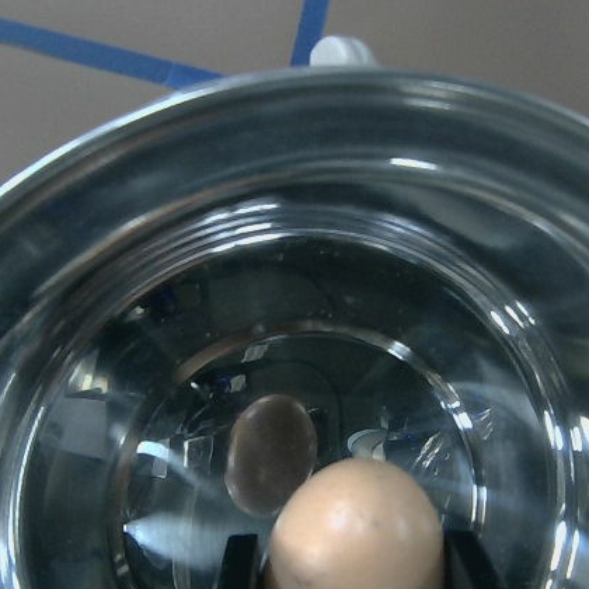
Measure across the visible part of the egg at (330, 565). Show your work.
Real span: about 4.0 cm
Edge pixels: (264, 565), (443, 565)
Apparent span = 443 - 264 = 179 px
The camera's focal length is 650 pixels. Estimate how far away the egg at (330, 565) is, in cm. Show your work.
Distance = focal length * real span / apparent span = 650 * 4.0 / 179 = 14.5 cm
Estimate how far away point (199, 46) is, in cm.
25.7
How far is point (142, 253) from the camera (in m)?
0.174
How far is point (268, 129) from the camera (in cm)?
14.6
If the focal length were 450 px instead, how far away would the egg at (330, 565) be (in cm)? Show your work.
Distance = focal length * real span / apparent span = 450 * 4.0 / 179 = 10.1 cm
